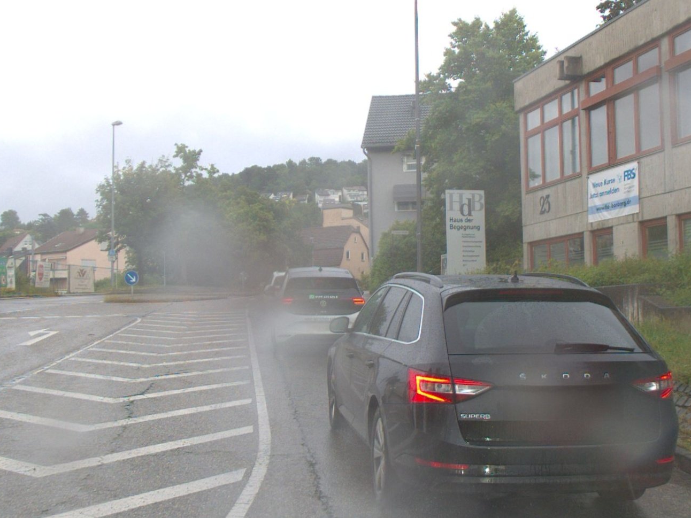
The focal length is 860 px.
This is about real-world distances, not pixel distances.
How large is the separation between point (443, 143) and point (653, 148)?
9.29 metres

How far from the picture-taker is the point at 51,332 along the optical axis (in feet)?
68.1

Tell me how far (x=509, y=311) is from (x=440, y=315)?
37 centimetres

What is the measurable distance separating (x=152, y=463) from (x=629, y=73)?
18.6 meters

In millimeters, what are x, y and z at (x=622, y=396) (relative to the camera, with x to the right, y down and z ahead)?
(1425, 673, 4394)

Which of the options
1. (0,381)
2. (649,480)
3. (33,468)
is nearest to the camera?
(649,480)

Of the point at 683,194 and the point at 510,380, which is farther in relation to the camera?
the point at 683,194

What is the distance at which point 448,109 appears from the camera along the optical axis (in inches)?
1187

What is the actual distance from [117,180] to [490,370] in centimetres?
5447

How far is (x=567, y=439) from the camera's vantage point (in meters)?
4.39

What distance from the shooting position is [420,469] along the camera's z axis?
4.51m

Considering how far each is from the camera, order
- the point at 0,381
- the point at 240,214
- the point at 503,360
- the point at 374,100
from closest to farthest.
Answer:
the point at 503,360 < the point at 0,381 < the point at 374,100 < the point at 240,214

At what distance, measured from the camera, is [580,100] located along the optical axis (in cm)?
2343

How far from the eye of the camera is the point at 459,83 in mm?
30625

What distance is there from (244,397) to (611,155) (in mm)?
14578

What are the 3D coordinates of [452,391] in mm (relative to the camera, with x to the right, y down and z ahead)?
(571, 675, 4592)

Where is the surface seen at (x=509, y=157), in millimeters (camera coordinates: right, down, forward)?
(5561, -3272, 29041)

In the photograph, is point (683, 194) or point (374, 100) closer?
point (683, 194)

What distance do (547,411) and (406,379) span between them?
2.47 ft

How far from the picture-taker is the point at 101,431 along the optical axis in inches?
324

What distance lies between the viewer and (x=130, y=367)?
45.5 ft

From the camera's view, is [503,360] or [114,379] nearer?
[503,360]

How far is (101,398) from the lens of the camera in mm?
10346
